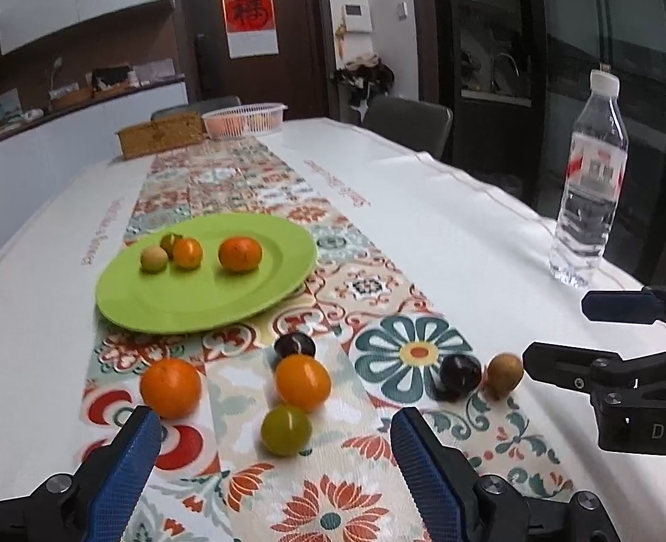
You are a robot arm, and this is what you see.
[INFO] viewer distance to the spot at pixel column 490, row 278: 34 cm
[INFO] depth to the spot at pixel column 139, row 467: 8 cm
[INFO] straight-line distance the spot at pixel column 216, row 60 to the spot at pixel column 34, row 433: 242 cm
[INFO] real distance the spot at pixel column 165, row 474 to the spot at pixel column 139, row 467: 11 cm
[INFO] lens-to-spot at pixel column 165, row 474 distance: 16 cm
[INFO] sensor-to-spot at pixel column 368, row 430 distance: 20 cm
